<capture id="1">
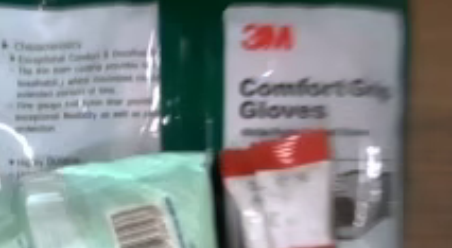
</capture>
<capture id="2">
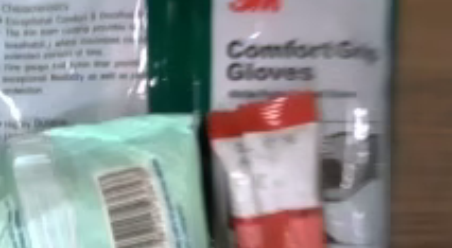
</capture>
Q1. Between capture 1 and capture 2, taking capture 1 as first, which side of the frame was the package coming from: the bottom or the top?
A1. The bottom

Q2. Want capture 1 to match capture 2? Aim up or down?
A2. Down

